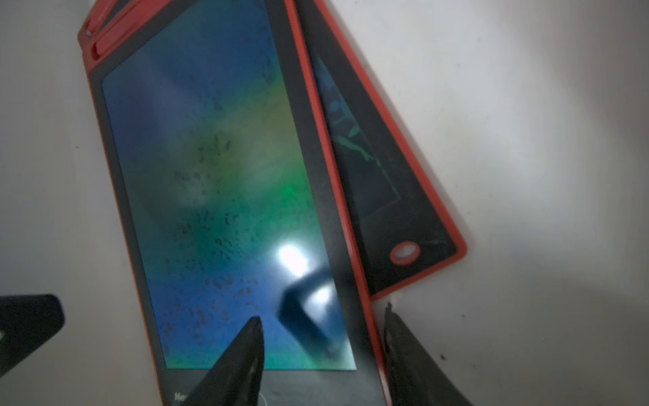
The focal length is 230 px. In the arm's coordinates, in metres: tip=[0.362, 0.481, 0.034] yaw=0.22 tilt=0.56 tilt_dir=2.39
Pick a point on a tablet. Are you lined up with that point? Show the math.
Tablet: at (237, 224)
Going straight down, the gripper lands at: (324, 323)
Gap right in the image ≈ -0.046 m
Gap up in the image ≈ 0.038 m
Image right, in the arm's axes = (cos(yaw), sin(yaw)) = (cos(0.22), sin(0.22)) = (0.976, 0.218)
Image up, in the arm's axes = (-sin(yaw), cos(yaw)) = (-0.218, 0.976)
Move = gap right × image right + gap up × image up = -0.046 × (0.976, 0.218) + 0.038 × (-0.218, 0.976) = (-0.053, 0.027) m
New position = tip + move = (0.362, 0.481) + (-0.053, 0.027) = (0.309, 0.508) m
Length of the move = √((-0.053)² + 0.027²) = 0.059 m
Lined up (within 0.02 m)? 0.059 ≥ 0.02, so no
